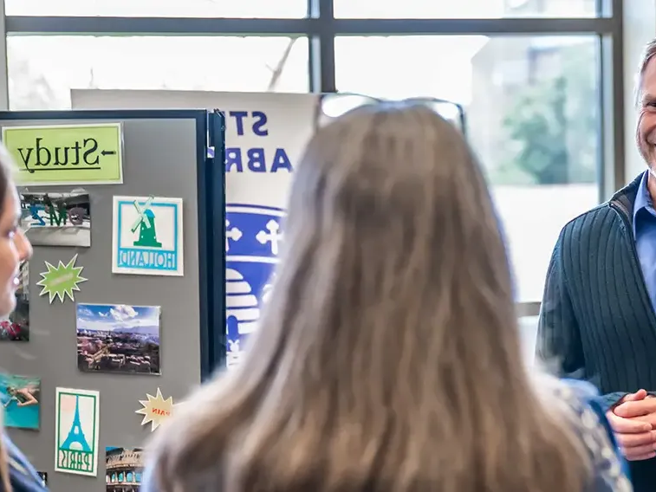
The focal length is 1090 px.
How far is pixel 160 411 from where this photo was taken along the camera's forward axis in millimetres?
2095

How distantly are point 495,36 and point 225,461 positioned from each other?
283 centimetres

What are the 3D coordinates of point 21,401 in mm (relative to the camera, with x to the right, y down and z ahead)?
(-583, 298, 2156)

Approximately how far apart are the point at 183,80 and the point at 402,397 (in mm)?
2723

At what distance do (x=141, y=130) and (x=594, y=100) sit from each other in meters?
1.97

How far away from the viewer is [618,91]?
349cm

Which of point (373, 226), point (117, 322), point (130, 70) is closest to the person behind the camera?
point (373, 226)

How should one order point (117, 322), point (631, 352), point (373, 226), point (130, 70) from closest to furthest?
point (373, 226) → point (631, 352) → point (117, 322) → point (130, 70)

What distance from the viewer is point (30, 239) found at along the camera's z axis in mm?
2130

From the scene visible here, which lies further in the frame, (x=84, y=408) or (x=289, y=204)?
(x=84, y=408)

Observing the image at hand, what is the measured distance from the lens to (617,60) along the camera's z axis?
347 cm

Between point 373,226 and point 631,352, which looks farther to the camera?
point 631,352

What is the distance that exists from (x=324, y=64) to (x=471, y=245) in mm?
2614

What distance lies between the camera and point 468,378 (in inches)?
32.9

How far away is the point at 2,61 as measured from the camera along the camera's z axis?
3.12 metres

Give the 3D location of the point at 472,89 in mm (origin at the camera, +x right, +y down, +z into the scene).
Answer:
(471, -511, 3517)

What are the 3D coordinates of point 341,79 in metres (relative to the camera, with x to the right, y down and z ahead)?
(0.04, -0.52, 3.43)

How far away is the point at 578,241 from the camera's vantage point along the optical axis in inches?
70.7

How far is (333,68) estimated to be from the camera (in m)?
3.41

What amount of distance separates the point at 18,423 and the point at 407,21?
1853 mm

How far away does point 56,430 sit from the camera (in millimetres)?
2143

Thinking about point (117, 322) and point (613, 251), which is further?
point (117, 322)

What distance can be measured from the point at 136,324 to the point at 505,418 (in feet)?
4.42
